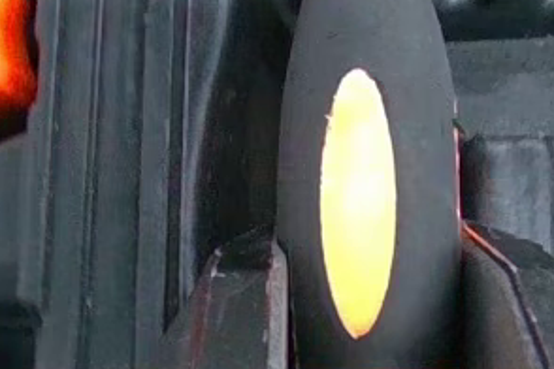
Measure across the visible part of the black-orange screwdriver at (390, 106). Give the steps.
Real size ≈ 2.1 cm
Endpoints: (283, 106), (455, 106)
Size in pixels = 455 − 283 = 172 px
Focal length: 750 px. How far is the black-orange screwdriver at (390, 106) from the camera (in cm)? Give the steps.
Distance = focal length × real size / size in pixels = 750 × 2.1 / 172 = 9.2 cm
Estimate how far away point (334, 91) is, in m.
0.088
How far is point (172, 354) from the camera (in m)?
0.068
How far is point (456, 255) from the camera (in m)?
0.087
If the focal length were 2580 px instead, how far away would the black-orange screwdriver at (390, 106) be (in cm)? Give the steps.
Distance = focal length × real size / size in pixels = 2580 × 2.1 / 172 = 31.5 cm
